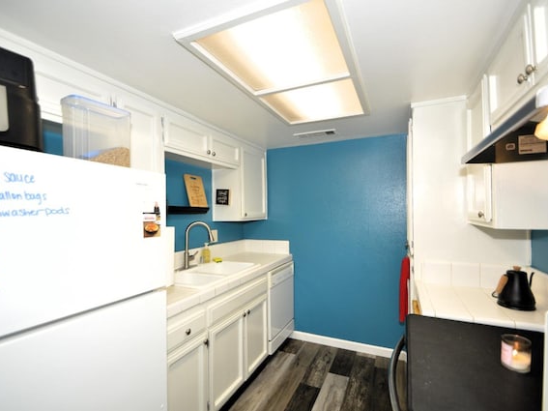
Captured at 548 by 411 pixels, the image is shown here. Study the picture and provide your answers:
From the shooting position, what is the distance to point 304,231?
114 inches

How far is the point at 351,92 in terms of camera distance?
64.5 inches

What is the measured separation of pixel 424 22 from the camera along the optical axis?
39.5 inches

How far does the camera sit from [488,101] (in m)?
1.27

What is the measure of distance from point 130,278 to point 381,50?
1.42 meters

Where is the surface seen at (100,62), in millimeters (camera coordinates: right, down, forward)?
(-840, -694, 1319)

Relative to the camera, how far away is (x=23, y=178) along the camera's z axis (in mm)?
712

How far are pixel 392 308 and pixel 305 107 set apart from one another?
6.60 ft

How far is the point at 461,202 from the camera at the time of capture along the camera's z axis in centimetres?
167

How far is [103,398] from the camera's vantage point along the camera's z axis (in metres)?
0.89

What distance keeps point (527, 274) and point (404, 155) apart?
140 centimetres

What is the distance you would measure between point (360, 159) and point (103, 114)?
216 centimetres

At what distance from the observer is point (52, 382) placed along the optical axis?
2.52 feet

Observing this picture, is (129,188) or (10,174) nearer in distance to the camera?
(10,174)

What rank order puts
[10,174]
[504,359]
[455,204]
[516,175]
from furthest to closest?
[455,204]
[516,175]
[504,359]
[10,174]

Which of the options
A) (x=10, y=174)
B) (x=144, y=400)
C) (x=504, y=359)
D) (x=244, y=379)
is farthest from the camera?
(x=244, y=379)

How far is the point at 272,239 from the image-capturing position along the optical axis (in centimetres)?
306

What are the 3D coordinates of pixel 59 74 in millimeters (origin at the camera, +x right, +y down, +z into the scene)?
(-990, -604, 1266)

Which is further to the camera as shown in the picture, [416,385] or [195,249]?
[195,249]

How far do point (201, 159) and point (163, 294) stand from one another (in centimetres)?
126

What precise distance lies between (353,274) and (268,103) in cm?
184

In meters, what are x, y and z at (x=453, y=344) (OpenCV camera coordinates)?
(0.71, 0.55, 1.01)

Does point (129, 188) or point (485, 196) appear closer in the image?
point (129, 188)
